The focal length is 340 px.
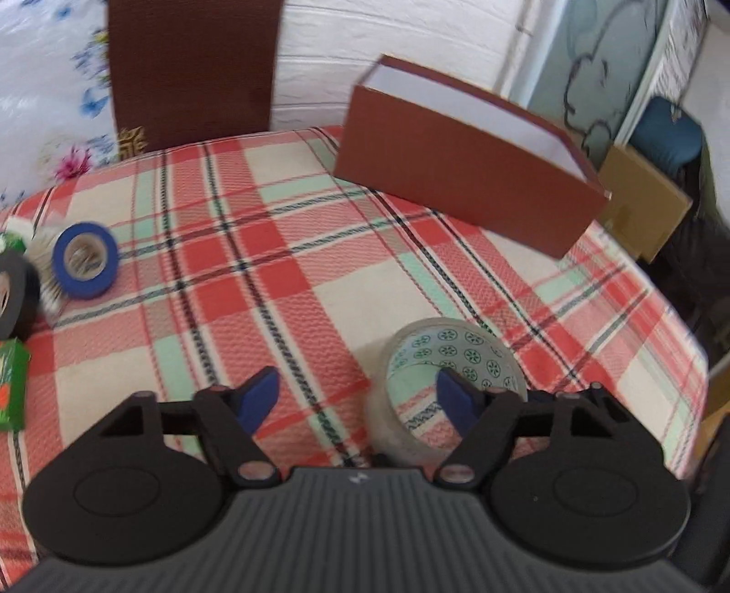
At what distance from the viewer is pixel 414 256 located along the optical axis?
282 millimetres

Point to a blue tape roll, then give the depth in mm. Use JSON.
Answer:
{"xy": [85, 260], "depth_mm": 183}

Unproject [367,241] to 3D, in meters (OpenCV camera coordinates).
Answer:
(0.009, -0.045, 0.280)

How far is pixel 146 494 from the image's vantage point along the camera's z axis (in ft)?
0.154

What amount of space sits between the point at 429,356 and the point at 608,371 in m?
0.182

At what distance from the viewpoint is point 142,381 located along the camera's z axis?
0.168m

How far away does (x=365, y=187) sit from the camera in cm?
33.0

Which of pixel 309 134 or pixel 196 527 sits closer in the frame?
pixel 196 527

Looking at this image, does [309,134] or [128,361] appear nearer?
[128,361]

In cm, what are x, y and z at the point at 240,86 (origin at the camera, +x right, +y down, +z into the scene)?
(-13.6, -24.6, 33.0)

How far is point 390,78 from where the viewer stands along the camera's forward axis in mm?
367

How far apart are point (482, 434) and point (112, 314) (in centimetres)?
22.9

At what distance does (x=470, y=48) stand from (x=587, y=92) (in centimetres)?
54.3

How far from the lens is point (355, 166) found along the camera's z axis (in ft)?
1.028

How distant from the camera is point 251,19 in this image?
10.71 inches

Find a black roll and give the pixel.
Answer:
(14, 297)

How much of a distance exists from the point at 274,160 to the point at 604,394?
349 mm

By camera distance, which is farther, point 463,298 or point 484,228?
point 484,228

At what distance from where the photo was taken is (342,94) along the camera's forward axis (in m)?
0.435

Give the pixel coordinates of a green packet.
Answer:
(12, 392)
